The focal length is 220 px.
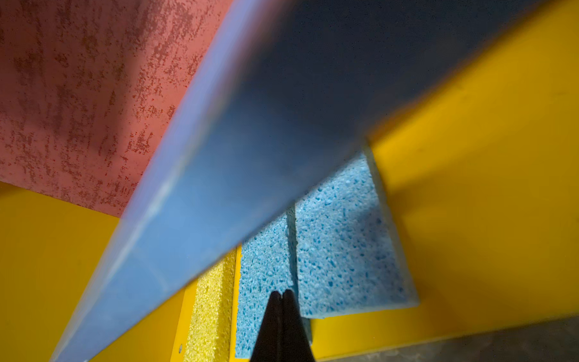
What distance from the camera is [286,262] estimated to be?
6.93 inches

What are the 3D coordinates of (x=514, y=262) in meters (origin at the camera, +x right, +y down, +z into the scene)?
(0.094, 0.032, 0.097)

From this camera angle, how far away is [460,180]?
123mm

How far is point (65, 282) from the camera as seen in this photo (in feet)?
0.882

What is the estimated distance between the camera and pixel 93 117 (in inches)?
12.64

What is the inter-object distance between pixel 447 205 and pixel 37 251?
0.446 metres

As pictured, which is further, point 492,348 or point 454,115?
point 454,115

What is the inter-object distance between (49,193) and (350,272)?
2.181 feet

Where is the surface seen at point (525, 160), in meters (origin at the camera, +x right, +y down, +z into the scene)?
(0.110, -0.009, 0.107)

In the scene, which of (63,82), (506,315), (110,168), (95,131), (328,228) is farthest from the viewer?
(110,168)

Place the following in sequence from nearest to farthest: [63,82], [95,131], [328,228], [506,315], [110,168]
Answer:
[506,315] → [328,228] → [63,82] → [95,131] → [110,168]

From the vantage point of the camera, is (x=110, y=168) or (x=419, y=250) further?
(x=110, y=168)

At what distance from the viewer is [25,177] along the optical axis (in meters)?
0.415

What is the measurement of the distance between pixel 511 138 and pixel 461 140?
0.066ft

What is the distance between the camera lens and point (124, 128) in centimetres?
34.1

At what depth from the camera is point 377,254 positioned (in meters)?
0.126

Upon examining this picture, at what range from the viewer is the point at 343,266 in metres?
0.139

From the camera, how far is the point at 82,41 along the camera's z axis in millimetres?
245

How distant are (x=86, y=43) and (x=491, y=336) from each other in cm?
42.9

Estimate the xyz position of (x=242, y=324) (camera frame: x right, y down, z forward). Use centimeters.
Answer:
(-4.2, 11.8, 18.8)

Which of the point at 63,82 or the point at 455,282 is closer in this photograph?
the point at 455,282

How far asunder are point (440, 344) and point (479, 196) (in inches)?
2.82

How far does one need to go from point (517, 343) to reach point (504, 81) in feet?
0.395
